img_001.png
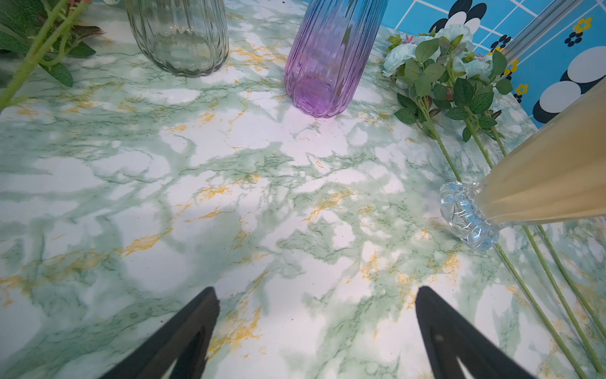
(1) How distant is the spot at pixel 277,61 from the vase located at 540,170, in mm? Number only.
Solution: 350
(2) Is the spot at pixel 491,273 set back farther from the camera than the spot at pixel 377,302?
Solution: Yes
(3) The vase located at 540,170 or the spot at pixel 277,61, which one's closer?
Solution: vase located at 540,170
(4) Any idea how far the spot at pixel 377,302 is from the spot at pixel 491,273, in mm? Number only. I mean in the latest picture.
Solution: 192
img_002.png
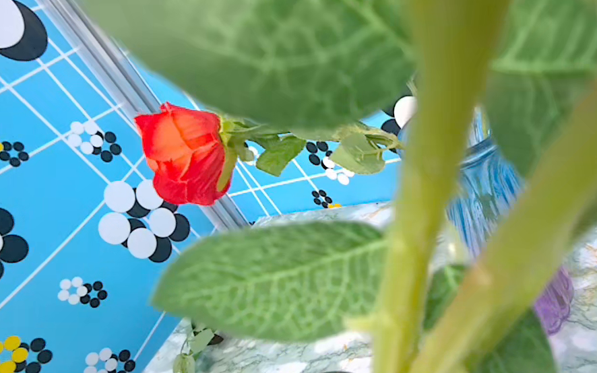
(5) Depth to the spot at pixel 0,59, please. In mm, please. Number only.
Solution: 723
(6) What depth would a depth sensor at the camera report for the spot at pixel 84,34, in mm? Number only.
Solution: 797
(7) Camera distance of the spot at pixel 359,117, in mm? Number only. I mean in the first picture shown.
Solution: 351
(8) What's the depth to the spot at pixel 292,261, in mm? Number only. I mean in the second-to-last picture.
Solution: 215
